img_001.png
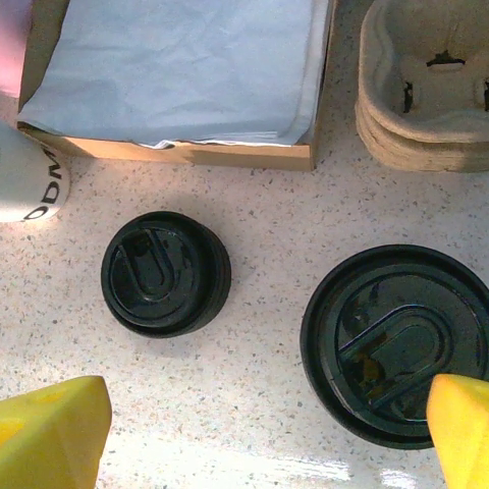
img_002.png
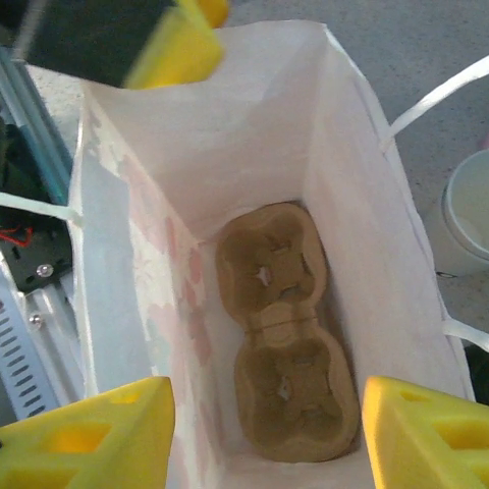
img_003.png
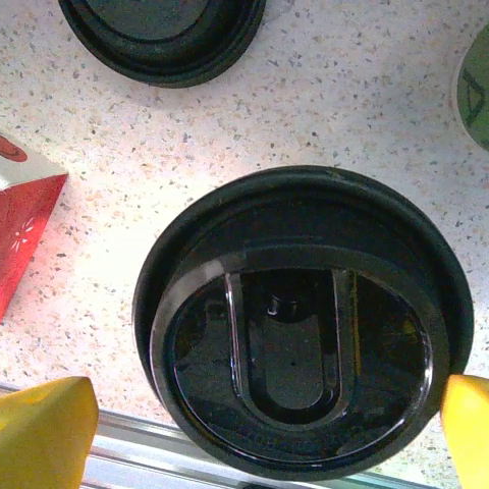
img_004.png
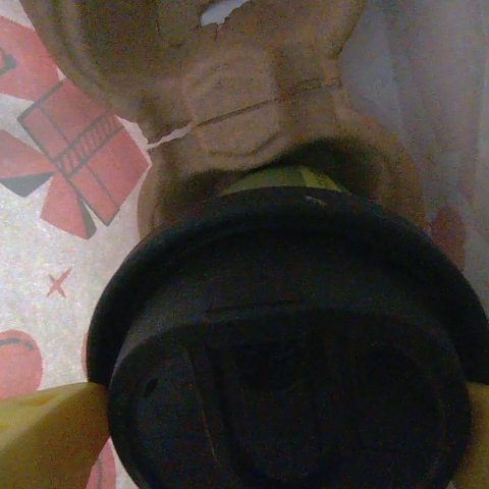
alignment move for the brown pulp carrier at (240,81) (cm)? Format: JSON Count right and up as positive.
{"right_cm": -0.9, "up_cm": 6.4}
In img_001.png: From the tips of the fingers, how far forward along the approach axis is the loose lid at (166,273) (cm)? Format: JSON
{"result_cm": 16.1}
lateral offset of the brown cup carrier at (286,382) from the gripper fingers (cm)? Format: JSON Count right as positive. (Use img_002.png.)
{"right_cm": 2.0}
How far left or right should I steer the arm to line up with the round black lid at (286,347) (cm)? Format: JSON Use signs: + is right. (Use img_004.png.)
{"right_cm": 0.3}
